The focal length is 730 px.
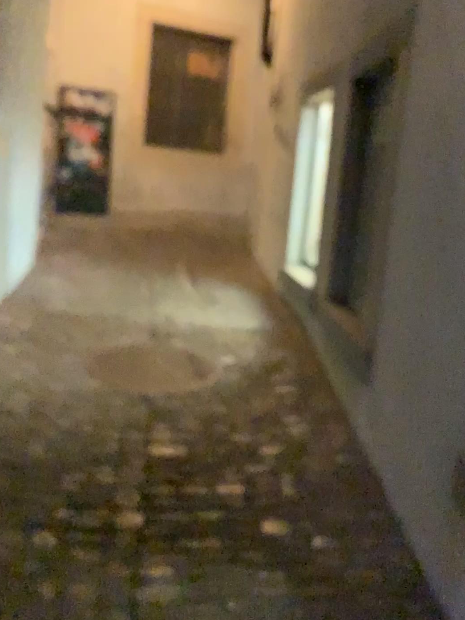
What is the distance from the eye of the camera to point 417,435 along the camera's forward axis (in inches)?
89.0

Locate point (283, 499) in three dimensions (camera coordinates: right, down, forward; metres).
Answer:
(0.18, 0.65, 2.53)

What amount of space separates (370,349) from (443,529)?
3.57 ft

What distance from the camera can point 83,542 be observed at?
2173 mm

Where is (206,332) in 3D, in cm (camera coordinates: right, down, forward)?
(-16, 14, 444)

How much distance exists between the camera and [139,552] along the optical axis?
2.16 m

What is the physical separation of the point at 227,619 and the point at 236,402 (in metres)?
1.53

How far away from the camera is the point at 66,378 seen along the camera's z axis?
3.49 metres

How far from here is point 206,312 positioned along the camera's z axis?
485 centimetres

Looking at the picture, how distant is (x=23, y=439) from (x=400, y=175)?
5.69 ft

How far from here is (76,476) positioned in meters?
2.57

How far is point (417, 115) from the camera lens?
2.50 meters

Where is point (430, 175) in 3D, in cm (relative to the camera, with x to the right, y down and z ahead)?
(63, -43, 231)

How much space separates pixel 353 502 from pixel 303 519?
0.22 m

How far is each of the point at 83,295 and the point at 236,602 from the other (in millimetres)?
3242

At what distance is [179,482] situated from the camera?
8.55ft

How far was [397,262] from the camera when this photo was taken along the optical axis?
8.74ft
